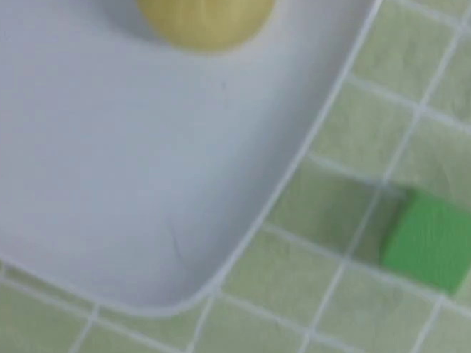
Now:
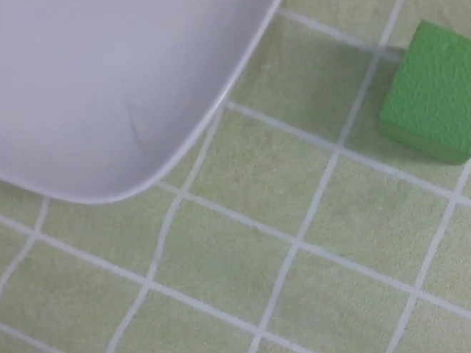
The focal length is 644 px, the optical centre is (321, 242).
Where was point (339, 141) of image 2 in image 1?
[346, 254]
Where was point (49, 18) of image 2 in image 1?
[96, 140]
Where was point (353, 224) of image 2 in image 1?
[356, 319]
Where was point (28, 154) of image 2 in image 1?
[85, 262]
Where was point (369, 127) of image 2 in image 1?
[371, 241]
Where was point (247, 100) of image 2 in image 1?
[269, 215]
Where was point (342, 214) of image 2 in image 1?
[347, 311]
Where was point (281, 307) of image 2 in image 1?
out of view
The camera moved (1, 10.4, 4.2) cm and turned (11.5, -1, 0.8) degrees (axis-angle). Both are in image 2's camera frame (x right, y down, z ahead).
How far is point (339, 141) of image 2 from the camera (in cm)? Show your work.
Same point in image 1: (346, 254)
Lens distortion: small
Without the rotation = (346, 254) rotated by (-11.5, 1, -0.8) degrees = (359, 385)
Parallax in y = 385 - 141 = 244 px
Pixels from centre = 385 - 242 = 143 px
Depth = (focal length · move down - pixels from centre · move ahead) / parallax = (644 · 10.4 - 143 · 4.2) / 244 = (6697.6 - 600.6) / 244 = 6097 / 244 = 25.0 cm
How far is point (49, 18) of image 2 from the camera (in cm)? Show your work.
Same point in image 1: (96, 140)
Lens distortion: small
Without the rotation = (96, 140) rotated by (-11.5, 1, -0.8) degrees = (110, 273)
Parallax in y = 273 - 18 = 255 px
Pixels from centre = 273 - 242 = 31 px
Depth = (focal length · move down - pixels from centre · move ahead) / parallax = (644 · 10.4 - 31 · 4.2) / 255 = (6697.6 - 130.2) / 255 = 6567.4 / 255 = 25.8 cm
